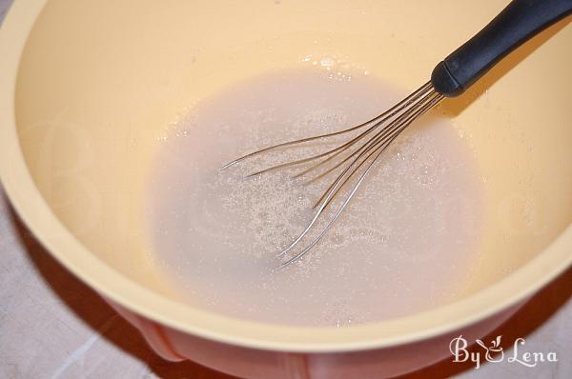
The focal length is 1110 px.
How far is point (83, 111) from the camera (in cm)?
56.7
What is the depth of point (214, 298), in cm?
56.2
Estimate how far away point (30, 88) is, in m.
0.517
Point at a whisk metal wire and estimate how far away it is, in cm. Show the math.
Location: (349, 157)
Endpoints: (276, 254), (431, 87)
Apparent size = √((431 − 276)² + (254 − 87)²) = 228 px
Physical size ≈ 12.5 cm
Depth = focal length × physical size / apparent size = 1110 × 12.5 / 228 = 60.9 cm
